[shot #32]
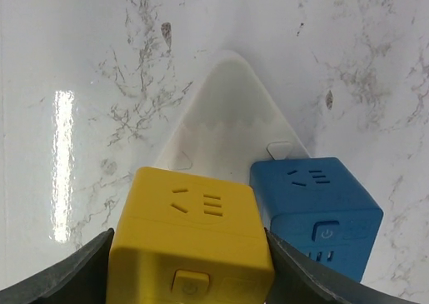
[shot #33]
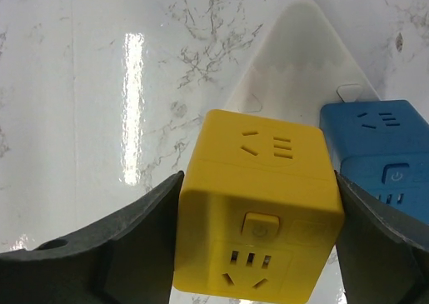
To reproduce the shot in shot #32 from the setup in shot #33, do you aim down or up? Up.
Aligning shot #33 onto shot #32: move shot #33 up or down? Down.
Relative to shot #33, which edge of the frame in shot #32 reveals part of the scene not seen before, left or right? Right.
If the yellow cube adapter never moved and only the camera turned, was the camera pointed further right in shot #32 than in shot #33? Yes.
